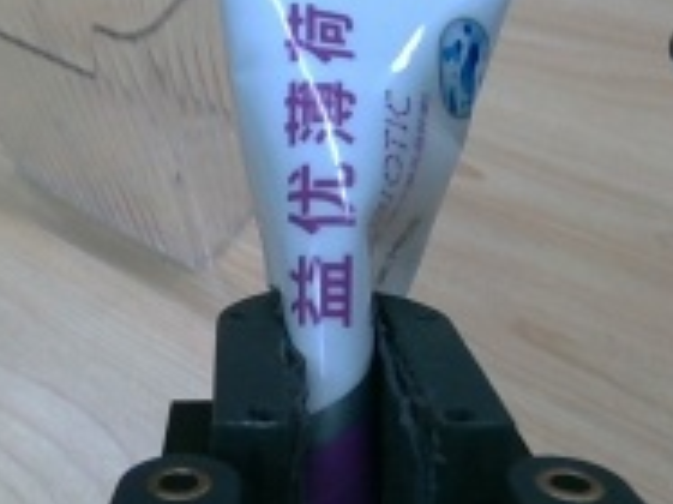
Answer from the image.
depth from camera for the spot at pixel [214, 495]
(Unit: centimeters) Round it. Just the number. 7
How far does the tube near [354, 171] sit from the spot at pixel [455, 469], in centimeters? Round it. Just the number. 3
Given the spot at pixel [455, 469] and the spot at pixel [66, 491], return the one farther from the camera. spot at pixel [66, 491]
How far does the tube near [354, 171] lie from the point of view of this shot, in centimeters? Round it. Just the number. 9
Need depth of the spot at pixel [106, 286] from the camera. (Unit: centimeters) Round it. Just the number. 27
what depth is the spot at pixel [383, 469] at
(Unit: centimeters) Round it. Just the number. 9
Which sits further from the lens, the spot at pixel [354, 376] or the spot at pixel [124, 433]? spot at pixel [124, 433]
